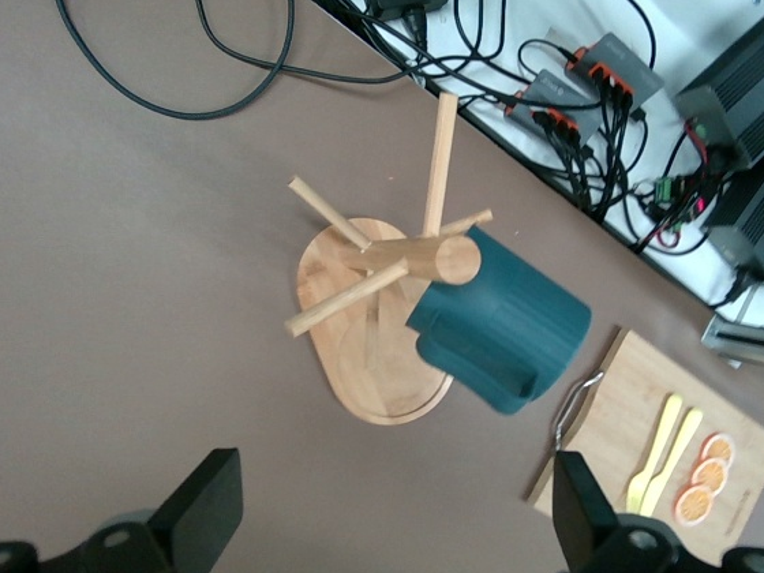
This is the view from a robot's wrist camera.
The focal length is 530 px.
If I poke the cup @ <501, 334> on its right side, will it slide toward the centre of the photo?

Yes.

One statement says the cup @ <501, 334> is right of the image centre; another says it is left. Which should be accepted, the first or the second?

The first.

